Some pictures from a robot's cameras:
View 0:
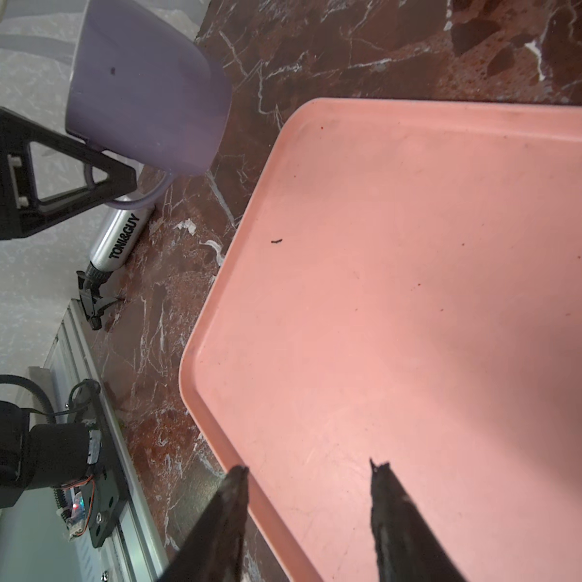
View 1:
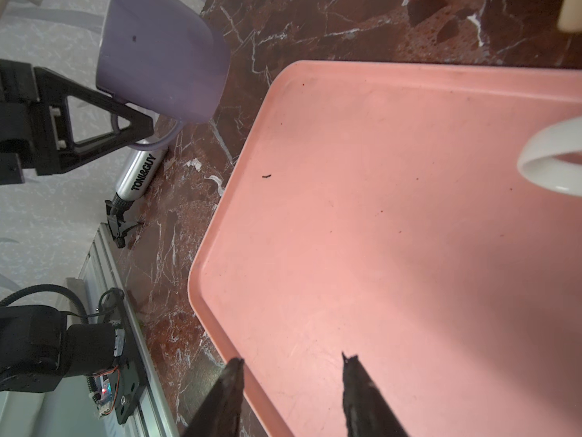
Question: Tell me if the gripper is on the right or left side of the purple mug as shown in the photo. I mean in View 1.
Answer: right

